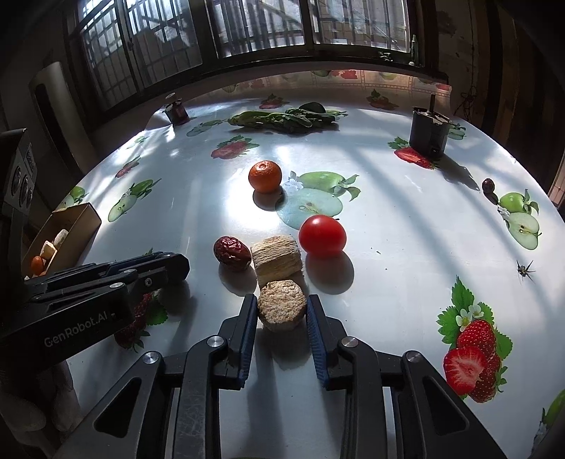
What depth does the camera see the cherry tomato at (x=322, y=236) at? In cm, please. Roughly is fine. 14
the date at (x=230, y=250) or the dark cylindrical holder at (x=430, y=126) nearer to camera date
the cherry tomato at (x=322, y=236) broader than 6 centimetres no
From this photo, how wide is the date at (x=230, y=250)? In cm, please. Roughly is fine. 2
